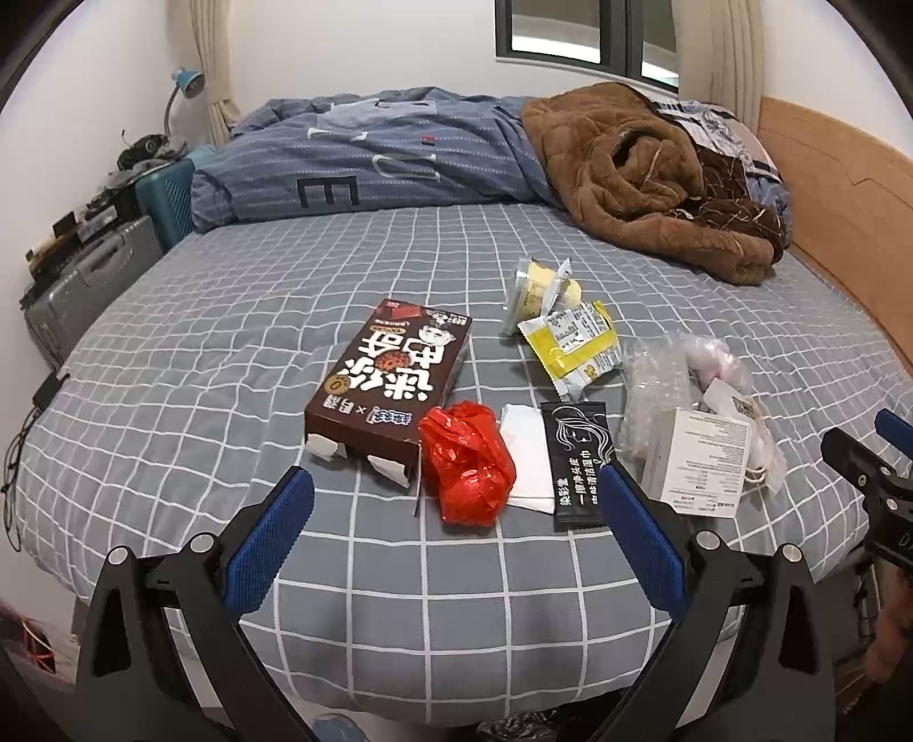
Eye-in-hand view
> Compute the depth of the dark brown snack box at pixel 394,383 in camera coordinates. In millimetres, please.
about 259 mm
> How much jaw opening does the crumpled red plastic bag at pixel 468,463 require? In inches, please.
about 2.1 in
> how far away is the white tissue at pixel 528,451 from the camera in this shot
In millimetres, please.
about 260 mm
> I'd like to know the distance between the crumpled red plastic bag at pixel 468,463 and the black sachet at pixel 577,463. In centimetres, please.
about 9.8 cm
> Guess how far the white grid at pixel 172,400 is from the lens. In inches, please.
about 11.6 in
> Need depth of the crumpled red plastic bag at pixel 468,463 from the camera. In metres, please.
about 0.200 m
